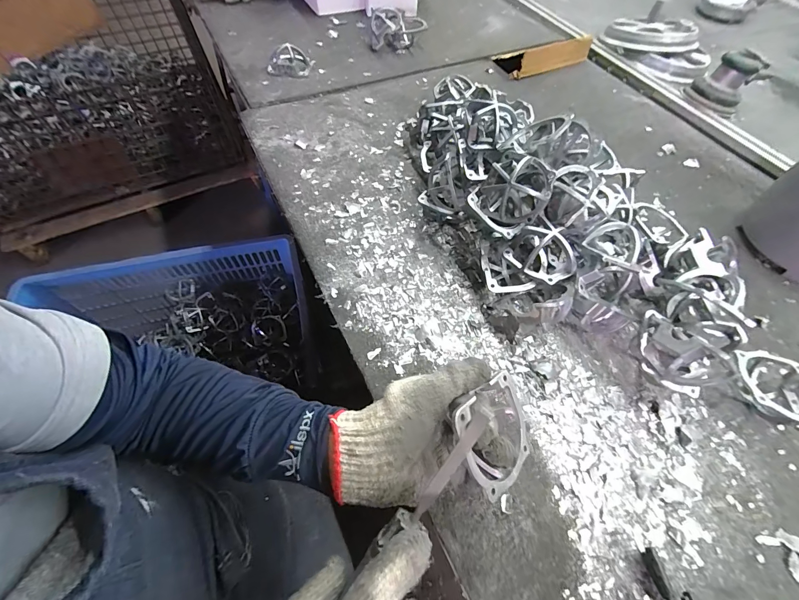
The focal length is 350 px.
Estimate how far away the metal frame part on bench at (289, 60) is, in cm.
72.0
